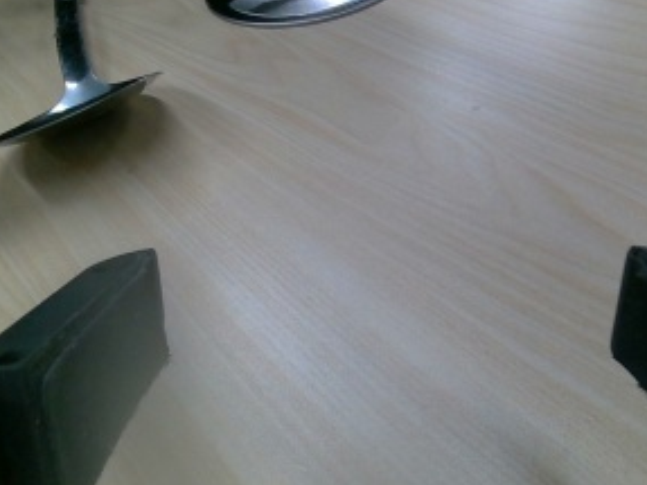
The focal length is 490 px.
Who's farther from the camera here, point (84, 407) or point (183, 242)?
Point (183, 242)
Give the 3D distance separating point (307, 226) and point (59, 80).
21.2 centimeters
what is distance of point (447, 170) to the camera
19.7 centimeters
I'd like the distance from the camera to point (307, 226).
19.1 centimeters
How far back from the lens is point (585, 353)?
14.0 centimeters
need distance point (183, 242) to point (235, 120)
7.8 centimeters
